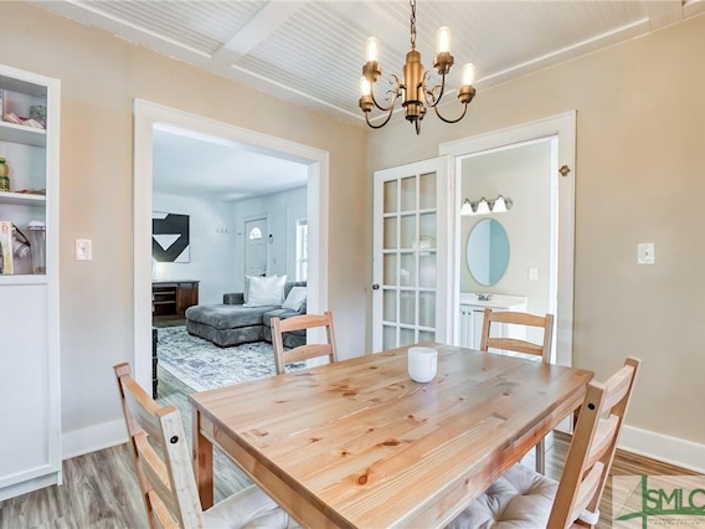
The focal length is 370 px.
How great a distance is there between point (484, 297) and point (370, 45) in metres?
3.25

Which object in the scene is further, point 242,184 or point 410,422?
point 242,184

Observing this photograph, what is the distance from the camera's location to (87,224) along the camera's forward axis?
217cm

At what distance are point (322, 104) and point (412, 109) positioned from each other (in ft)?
6.21

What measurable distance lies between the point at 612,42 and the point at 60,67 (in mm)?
3299

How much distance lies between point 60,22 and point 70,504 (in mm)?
2551

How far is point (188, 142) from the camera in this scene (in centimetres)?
425

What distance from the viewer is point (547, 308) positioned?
399 cm

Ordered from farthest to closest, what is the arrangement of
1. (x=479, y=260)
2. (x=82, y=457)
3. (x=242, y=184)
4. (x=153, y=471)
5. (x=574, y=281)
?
(x=242, y=184) → (x=479, y=260) → (x=574, y=281) → (x=82, y=457) → (x=153, y=471)

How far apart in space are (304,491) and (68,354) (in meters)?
2.07

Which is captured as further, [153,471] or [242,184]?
[242,184]

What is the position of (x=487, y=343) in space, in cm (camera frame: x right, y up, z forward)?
(73, -43, 202)

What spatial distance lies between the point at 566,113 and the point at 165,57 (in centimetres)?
273

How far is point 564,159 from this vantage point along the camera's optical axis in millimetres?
2560

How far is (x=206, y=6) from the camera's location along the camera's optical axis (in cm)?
202

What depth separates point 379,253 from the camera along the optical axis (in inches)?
145

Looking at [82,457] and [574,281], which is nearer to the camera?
[82,457]

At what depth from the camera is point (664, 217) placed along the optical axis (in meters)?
2.21

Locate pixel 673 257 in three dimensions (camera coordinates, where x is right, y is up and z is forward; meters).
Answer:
(1.84, 0.04, 2.18)

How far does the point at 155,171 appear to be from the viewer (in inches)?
220

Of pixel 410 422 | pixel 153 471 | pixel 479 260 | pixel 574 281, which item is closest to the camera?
pixel 153 471

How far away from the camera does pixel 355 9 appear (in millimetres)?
2041

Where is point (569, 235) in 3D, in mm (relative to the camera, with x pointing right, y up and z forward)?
(1454, 195, 2535)
